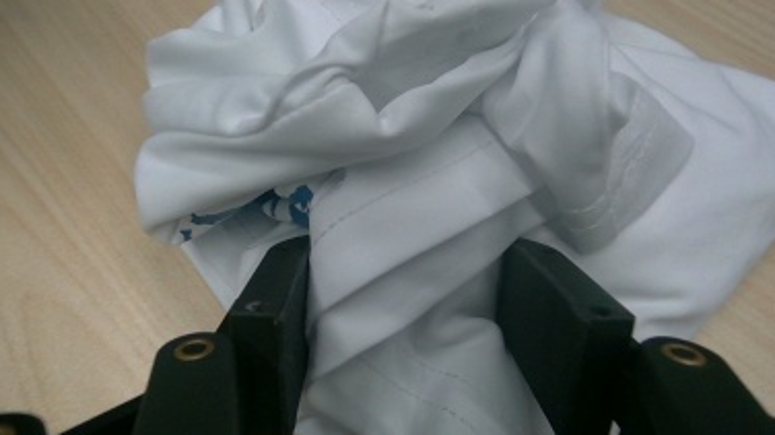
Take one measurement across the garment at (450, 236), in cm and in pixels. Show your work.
Actual span ≈ 13.6 cm
Opposite edges: (155, 236), (773, 236)
Span in pixels = 773 - 155 = 618 px
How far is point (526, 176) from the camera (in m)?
0.079
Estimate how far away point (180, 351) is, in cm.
6.0
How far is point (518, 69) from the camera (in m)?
0.077
